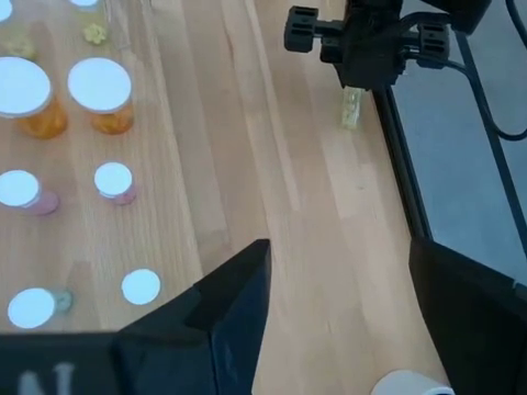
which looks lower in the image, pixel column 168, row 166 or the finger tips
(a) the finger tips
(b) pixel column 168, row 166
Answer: (a)
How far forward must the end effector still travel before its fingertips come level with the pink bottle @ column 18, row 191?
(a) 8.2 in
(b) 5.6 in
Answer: (b)
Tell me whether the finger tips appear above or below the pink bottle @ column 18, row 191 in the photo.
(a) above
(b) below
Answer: (b)
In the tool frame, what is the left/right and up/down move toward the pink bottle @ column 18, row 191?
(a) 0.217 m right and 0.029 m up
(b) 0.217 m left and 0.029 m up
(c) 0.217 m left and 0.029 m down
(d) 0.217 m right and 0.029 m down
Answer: (c)
